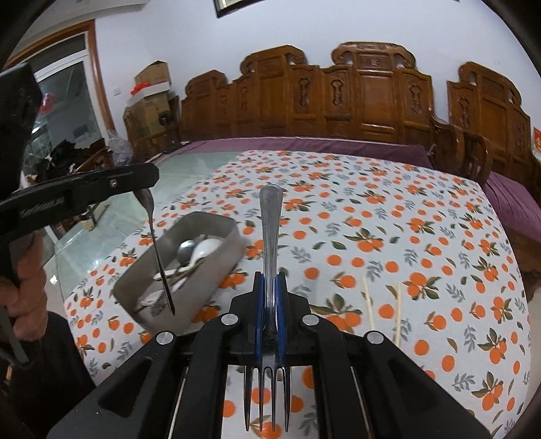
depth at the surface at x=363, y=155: 88 cm
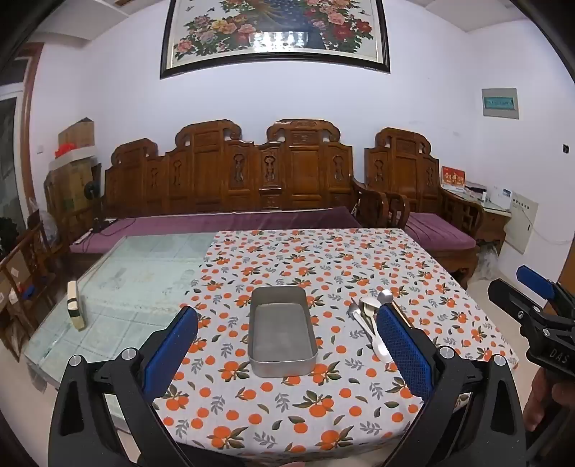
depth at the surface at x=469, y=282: 129 cm
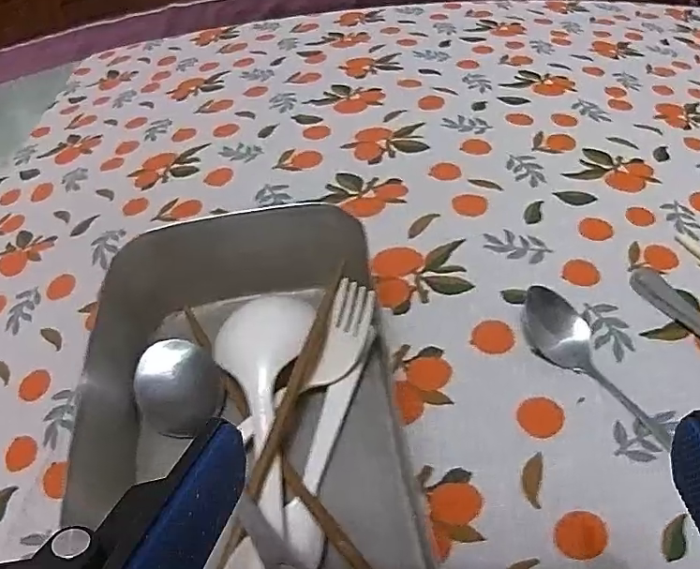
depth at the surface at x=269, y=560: 18 cm
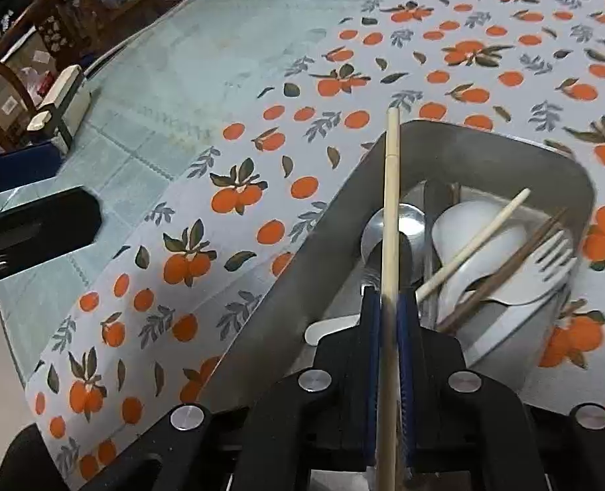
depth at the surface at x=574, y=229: 17 cm
